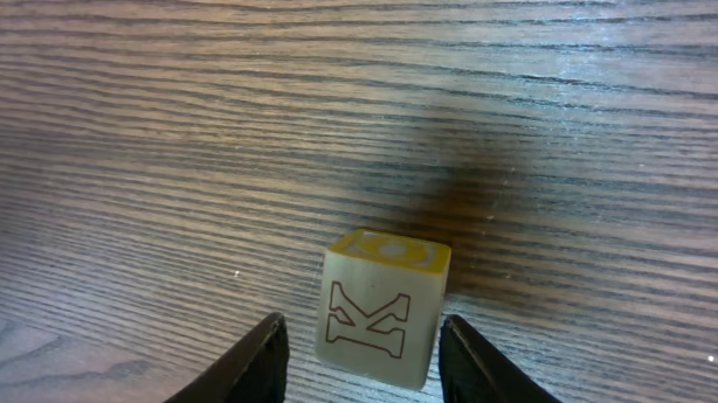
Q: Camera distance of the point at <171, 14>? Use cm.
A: 13.4 centimetres
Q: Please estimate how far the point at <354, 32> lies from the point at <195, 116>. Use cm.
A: 6.5 centimetres
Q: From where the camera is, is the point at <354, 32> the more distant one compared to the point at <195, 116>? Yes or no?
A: No
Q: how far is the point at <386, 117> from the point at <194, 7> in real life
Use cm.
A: 8.0 centimetres
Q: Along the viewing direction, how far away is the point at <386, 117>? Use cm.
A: 11.6 centimetres
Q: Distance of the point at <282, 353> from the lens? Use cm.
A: 9.1 centimetres
